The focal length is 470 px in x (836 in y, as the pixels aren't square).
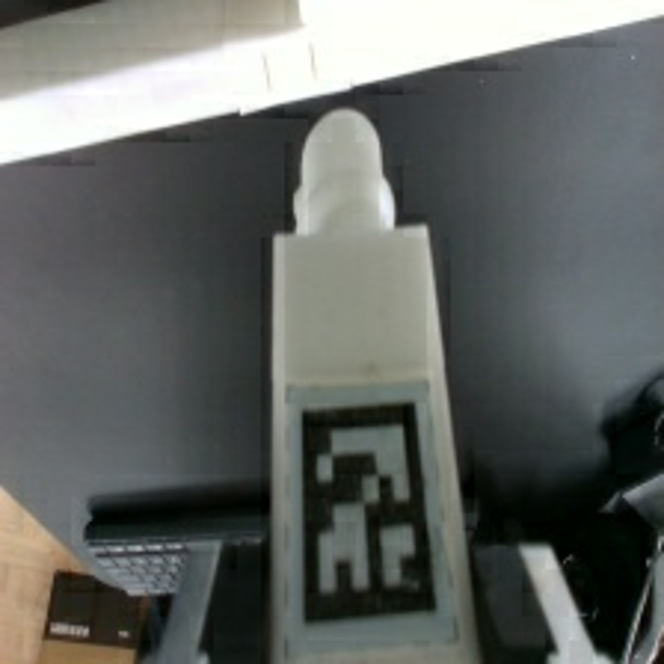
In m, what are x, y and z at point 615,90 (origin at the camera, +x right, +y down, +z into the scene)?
(0.147, -0.070, 0.248)

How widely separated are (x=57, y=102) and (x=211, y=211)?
95 mm

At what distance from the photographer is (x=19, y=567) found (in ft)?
9.16

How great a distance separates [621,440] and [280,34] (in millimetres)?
414

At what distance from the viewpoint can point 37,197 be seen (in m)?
0.28

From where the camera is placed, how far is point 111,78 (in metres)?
0.20

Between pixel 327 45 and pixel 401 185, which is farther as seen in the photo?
pixel 401 185

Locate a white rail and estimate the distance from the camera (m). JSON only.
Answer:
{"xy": [179, 90], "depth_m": 0.202}

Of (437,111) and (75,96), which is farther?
(437,111)

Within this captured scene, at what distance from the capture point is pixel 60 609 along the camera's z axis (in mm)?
2595

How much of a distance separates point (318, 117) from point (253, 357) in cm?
15.0

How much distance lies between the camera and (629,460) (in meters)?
0.44

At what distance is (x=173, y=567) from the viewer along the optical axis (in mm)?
545

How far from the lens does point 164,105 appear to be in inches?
8.08

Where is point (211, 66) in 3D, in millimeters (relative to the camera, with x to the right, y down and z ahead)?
(-52, -61, 196)

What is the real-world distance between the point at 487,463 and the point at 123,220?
35.9 centimetres

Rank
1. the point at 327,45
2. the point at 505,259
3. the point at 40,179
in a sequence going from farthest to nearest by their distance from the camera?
the point at 505,259
the point at 40,179
the point at 327,45

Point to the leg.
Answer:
[363, 386]

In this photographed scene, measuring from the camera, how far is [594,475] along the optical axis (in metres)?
0.50
